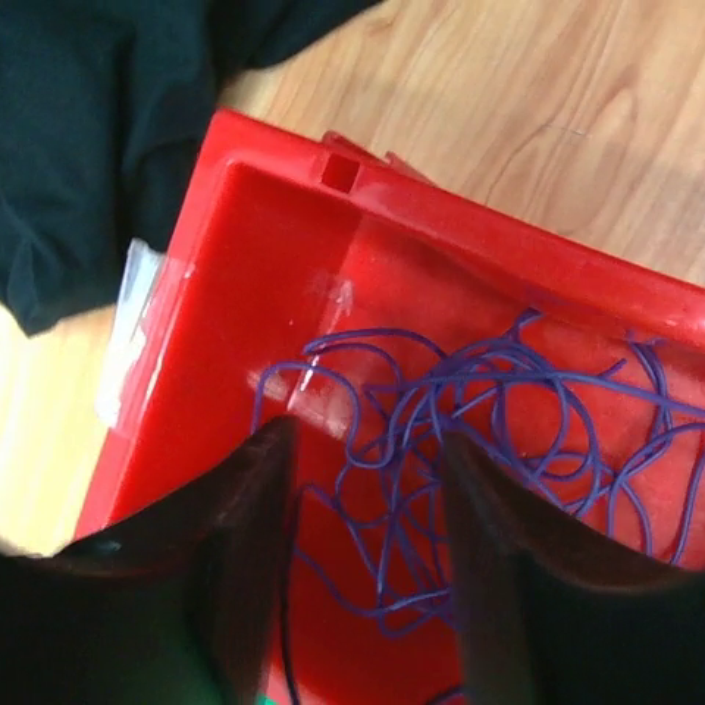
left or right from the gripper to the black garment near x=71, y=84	left
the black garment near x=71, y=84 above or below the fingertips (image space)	above
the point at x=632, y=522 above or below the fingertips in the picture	below
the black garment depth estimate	0.175 m
